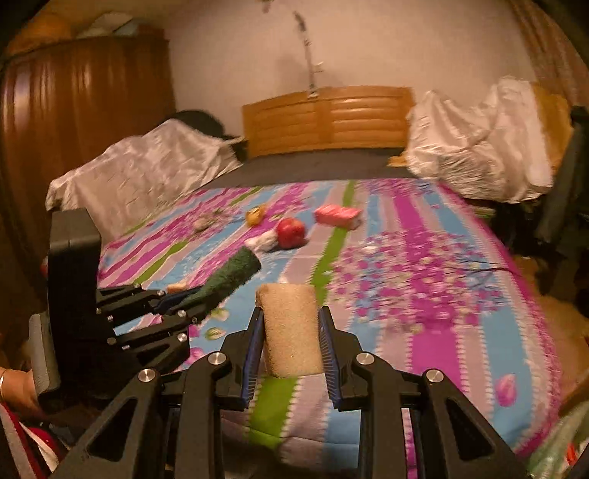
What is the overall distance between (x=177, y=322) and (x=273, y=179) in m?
1.161

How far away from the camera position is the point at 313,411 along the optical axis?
0.693 feet

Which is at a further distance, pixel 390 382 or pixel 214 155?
pixel 214 155

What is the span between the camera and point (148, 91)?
68.81 inches

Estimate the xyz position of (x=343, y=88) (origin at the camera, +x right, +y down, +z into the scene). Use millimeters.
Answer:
(401, -1253, 1630)

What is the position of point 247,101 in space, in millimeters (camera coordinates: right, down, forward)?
(-432, -1314, 1928)

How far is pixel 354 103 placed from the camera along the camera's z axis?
5.417 feet

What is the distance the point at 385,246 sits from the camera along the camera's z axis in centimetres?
50.2

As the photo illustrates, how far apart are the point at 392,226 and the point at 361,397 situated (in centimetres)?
57.8

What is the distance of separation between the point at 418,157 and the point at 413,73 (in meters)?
0.975

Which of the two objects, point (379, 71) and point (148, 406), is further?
point (379, 71)

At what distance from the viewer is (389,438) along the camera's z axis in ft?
0.137

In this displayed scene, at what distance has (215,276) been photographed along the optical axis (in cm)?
21.4

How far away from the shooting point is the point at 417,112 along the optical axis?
1270 millimetres

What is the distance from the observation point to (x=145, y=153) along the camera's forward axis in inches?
56.43

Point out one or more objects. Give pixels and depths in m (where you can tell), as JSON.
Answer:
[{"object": "white crumpled wad", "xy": [263, 241], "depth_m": 0.555}, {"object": "red apple", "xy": [290, 232], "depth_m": 0.552}, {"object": "wooden headboard", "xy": [326, 119], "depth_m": 1.770}, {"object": "pink packet", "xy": [338, 215], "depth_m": 0.632}, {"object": "bracelet", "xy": [1, 383]}, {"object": "upright tan sponge", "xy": [290, 330], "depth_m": 0.112}]

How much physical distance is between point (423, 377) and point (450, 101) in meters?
1.825

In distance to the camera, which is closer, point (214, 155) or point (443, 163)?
point (443, 163)
